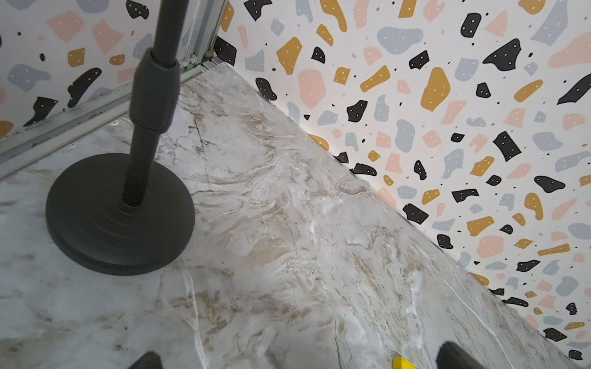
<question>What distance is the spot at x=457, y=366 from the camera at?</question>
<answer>The depth is 3.1 inches.</answer>
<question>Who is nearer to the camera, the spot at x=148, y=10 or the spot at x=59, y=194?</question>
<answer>The spot at x=59, y=194, by the look of it.</answer>
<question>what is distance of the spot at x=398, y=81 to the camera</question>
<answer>The camera is 18.3 inches from the spot at x=398, y=81.</answer>
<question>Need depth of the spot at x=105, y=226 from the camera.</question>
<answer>8.2 inches or so.</answer>
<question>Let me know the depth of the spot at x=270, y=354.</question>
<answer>It's 9.4 inches away.</answer>
